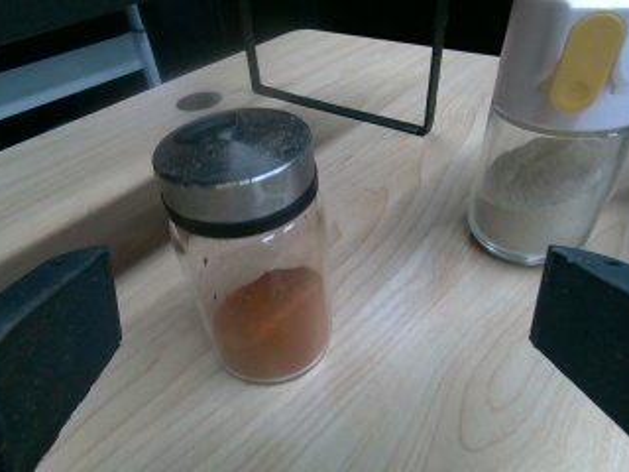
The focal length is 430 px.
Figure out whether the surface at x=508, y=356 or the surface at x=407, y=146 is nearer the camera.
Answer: the surface at x=508, y=356
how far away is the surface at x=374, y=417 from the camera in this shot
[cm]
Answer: 17.0 cm
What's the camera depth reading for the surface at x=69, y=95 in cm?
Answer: 132.7 cm
